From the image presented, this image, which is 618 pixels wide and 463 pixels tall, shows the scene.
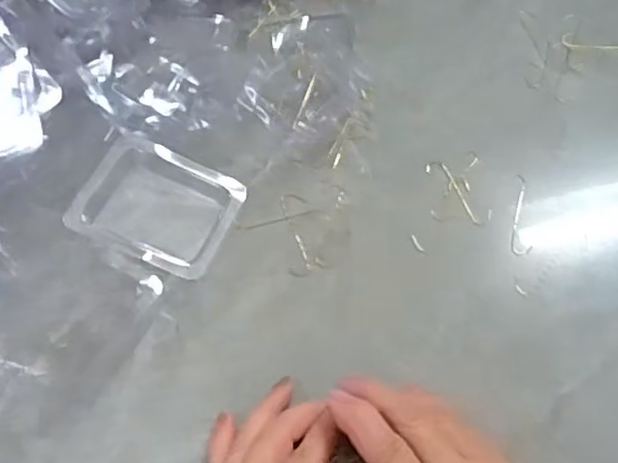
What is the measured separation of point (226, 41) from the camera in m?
0.52

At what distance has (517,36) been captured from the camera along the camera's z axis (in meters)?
0.51

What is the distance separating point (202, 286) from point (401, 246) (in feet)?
0.43

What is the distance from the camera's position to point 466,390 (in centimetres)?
37.0

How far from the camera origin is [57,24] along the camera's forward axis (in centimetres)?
47.8

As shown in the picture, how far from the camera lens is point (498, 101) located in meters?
0.47

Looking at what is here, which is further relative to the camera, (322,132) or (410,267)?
(322,132)

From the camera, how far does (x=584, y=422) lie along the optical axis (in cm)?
35.3

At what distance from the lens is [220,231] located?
0.44m

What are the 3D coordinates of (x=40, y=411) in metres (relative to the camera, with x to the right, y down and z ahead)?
(-0.147, 0.099, 0.406)

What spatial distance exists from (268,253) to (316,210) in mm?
44

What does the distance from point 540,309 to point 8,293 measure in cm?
34.3

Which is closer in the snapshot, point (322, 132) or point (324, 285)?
point (324, 285)

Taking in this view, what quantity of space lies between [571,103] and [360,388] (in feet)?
0.91

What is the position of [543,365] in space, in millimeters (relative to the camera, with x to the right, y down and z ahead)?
(142, 79, 372)

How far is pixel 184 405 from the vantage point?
1.305 ft

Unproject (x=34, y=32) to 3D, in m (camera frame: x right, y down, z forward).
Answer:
(-0.189, -0.144, 0.467)

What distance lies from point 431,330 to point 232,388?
123mm

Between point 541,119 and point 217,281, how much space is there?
0.866 feet

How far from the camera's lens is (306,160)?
1.548ft
